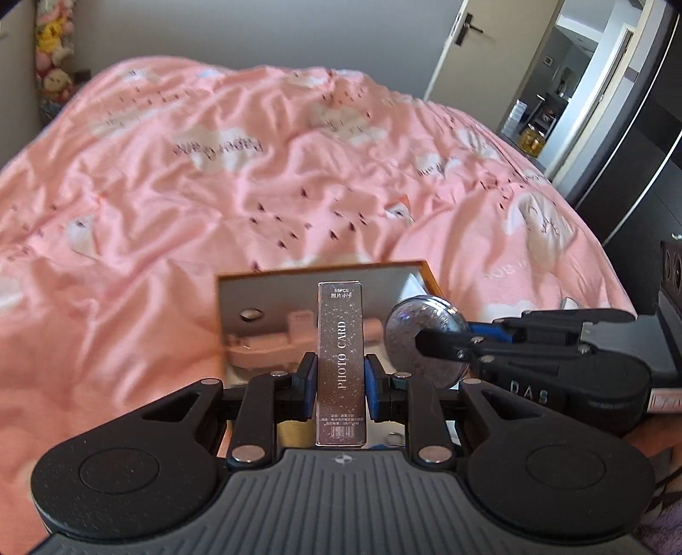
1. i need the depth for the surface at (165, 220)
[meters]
roughly 0.387 m
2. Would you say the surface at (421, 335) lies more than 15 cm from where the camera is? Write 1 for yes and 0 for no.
1
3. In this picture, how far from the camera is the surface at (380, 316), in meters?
roughly 0.383 m
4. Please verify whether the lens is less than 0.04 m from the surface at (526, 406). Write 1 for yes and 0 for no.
0
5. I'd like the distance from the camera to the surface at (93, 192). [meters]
roughly 0.375 m
